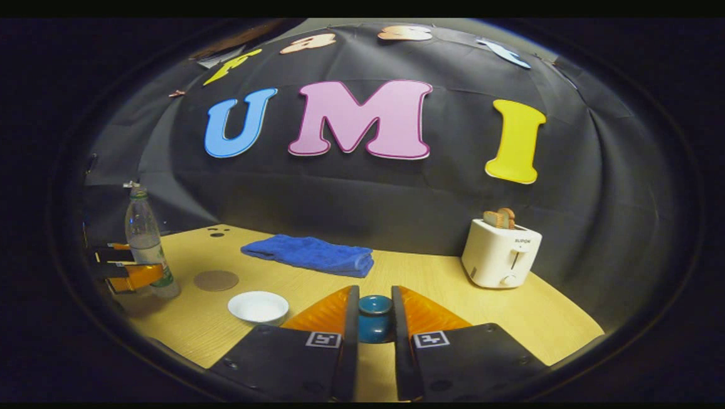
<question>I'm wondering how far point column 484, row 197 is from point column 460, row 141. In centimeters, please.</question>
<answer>18.8</answer>
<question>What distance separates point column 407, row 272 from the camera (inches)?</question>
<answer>17.9</answer>
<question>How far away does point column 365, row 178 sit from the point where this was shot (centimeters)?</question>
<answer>54.0</answer>
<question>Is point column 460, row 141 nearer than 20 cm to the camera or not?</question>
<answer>no</answer>
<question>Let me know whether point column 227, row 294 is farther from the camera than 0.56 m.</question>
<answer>no</answer>
